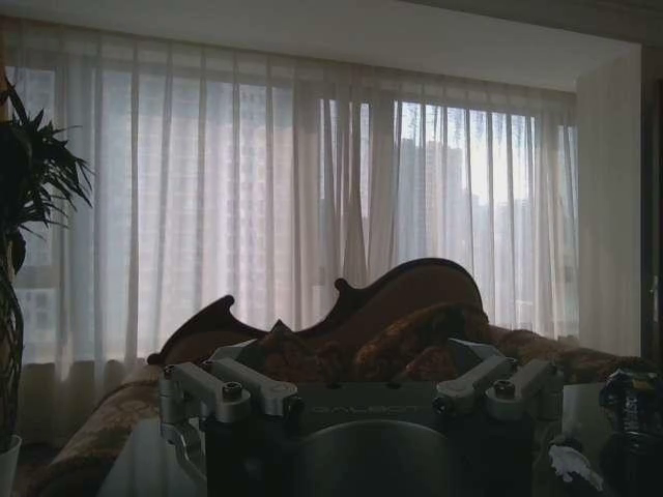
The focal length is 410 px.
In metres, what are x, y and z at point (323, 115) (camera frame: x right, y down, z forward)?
(-0.057, -0.885, 2.633)

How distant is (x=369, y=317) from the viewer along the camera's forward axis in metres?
2.013

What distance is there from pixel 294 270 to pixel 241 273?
0.325 meters

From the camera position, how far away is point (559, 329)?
3111mm

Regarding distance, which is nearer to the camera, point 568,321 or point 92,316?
point 92,316

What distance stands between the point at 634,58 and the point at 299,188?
6.515 ft

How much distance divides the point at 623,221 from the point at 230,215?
2240mm

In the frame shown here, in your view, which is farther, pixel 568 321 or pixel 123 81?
pixel 568 321

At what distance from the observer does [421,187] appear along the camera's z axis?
2.824 meters

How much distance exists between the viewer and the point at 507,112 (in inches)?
118.25

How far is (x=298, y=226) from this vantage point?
2.578 meters

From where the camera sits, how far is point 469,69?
2.541m

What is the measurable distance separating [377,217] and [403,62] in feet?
3.178

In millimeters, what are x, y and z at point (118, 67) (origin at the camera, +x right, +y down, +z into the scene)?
(-1225, -1058, 2320)

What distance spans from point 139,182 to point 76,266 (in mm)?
581

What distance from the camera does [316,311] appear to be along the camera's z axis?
2595mm

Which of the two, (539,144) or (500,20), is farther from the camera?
(539,144)

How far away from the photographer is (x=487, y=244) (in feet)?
9.595

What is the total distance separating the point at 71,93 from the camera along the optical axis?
226.8 centimetres

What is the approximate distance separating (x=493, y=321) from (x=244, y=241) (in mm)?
1816

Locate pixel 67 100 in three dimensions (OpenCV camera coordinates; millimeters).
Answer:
(-1480, -847, 2264)
